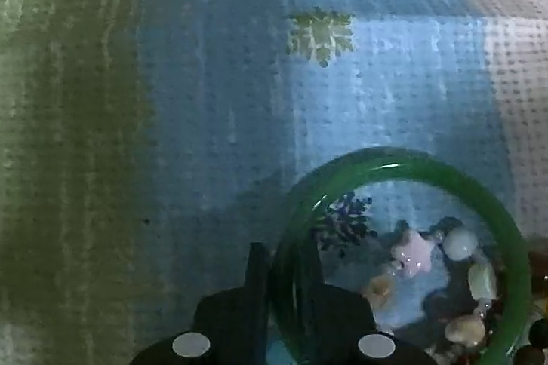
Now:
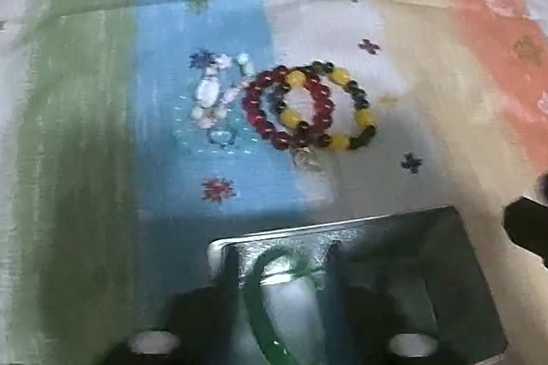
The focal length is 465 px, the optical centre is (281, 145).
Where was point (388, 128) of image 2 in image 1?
out of view
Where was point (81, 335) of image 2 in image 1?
out of view
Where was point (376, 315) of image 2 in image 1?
on the gripper
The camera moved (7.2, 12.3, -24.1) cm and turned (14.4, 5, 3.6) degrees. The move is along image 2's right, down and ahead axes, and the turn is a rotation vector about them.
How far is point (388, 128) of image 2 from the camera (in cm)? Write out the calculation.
Match in image 1: out of view, so can't triangulate
Depth ≈ 34.9 cm
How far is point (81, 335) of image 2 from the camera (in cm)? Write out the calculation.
Match in image 1: out of view, so can't triangulate
Depth ≈ 23.4 cm
